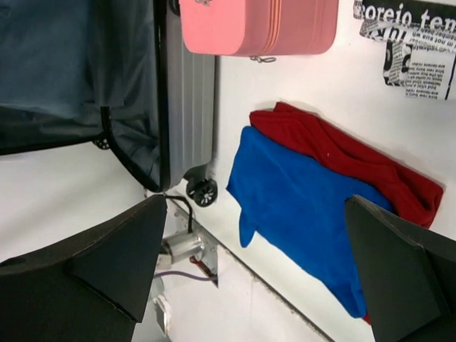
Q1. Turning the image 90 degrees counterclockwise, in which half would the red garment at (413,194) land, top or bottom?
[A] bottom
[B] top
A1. [B]

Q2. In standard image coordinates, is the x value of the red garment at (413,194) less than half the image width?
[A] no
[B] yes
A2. [A]

